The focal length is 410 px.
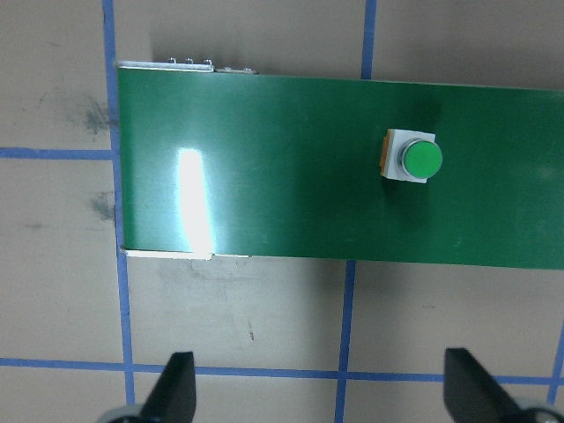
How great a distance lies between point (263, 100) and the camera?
0.329 m

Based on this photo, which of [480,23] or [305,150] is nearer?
[305,150]

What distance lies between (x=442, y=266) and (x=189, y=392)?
13.76 inches

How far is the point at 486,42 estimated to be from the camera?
1.244ft

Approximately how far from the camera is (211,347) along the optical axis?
44.8cm

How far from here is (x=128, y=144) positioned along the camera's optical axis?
337 mm

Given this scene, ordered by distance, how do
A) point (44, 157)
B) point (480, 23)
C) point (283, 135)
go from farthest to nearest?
point (44, 157), point (480, 23), point (283, 135)

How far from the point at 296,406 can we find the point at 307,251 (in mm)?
218

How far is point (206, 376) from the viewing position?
1.498 feet

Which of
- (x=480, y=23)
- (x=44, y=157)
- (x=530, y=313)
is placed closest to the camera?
(x=480, y=23)

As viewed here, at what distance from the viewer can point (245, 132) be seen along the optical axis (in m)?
0.335

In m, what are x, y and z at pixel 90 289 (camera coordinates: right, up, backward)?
(-0.210, -0.086, -0.434)

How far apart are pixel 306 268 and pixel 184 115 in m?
0.198

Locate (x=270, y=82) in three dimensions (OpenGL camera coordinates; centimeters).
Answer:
(-1.3, 10.1, -32.6)

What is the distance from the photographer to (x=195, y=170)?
1.122 feet

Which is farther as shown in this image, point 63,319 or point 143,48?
point 63,319

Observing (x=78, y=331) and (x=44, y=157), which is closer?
(x=44, y=157)

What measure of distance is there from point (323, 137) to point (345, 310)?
200 mm

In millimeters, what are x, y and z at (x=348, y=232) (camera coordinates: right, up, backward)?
(53, -20, -352)

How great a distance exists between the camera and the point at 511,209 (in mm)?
349

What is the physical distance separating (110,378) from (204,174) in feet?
0.917

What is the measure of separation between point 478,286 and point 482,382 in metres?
0.346

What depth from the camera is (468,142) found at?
0.338m
